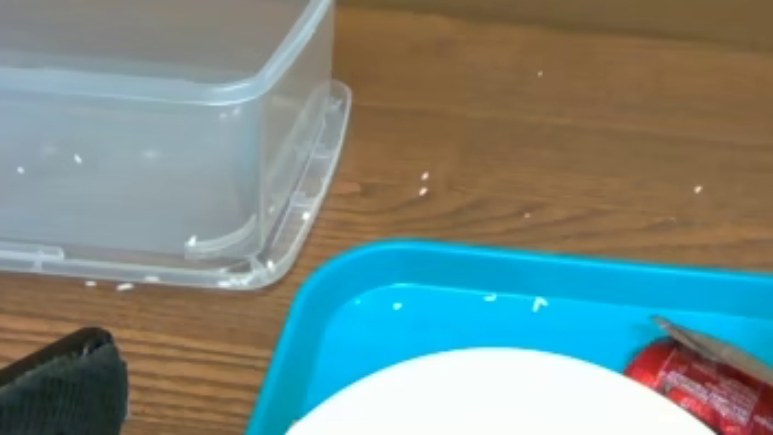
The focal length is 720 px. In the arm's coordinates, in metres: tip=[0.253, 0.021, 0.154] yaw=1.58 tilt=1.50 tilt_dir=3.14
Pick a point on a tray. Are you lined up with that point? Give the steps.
Tray: at (409, 299)
Going straight down, the gripper lands: below the picture
Gap right in the picture ≈ -0.011 m
Gap up in the picture ≈ 0.177 m
Picture right, in the arm's axes = (cos(yaw), sin(yaw)) = (cos(1.58), sin(1.58)) = (-0.009, 1.000)
Picture up, in the arm's axes = (-sin(yaw), cos(yaw)) = (-1.000, -0.009)
Move = gap right · picture right + gap up · picture up = -0.011 · (-0.009, 1.000) + 0.177 · (-1.000, -0.009) = (-0.177, -0.013) m
Target = tip + move = (0.253, 0.021) + (-0.177, -0.013) = (0.076, 0.008) m
Length of the move = √((-0.177)² + (-0.013)²) = 0.177 m
Lined up (within 0.02 m)? 0.177 ≥ 0.02, so no
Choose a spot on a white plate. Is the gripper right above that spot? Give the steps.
White plate: at (525, 422)
Going straight down, the gripper lands: below the picture
Gap right in the picture ≈ 0.035 m
Gap up in the picture ≈ 0.105 m
Picture right, in the arm's axes = (cos(yaw), sin(yaw)) = (cos(1.58), sin(1.58)) = (-0.009, 1.000)
Picture up, in the arm's axes = (-sin(yaw), cos(yaw)) = (-1.000, -0.009)
Move = gap right · picture right + gap up · picture up = 0.035 · (-0.009, 1.000) + 0.105 · (-1.000, -0.009) = (-0.105, 0.034) m
Target = tip + move = (0.253, 0.021) + (-0.105, 0.034) = (0.148, 0.055) m
Length of the move = √((-0.105)² + 0.034²) = 0.110 m
Lined up (within 0.02 m)? 0.110 ≥ 0.02, so no
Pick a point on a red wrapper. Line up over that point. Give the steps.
Red wrapper: at (732, 400)
Going straight down, the gripper lands: below the picture
Gap right in the picture ≈ 0.117 m
Gap up in the picture ≈ 0.118 m
Picture right, in the arm's axes = (cos(yaw), sin(yaw)) = (cos(1.58), sin(1.58)) = (-0.009, 1.000)
Picture up, in the arm's axes = (-sin(yaw), cos(yaw)) = (-1.000, -0.009)
Move = gap right · picture right + gap up · picture up = 0.117 · (-0.009, 1.000) + 0.118 · (-1.000, -0.009) = (-0.119, 0.116) m
Target = tip + move = (0.253, 0.021) + (-0.119, 0.116) = (0.134, 0.137) m
Length of the move = √((-0.119)² + 0.116²) = 0.166 m
Lined up before the move (within 0.02 m)? 0.166 ≥ 0.02, so no
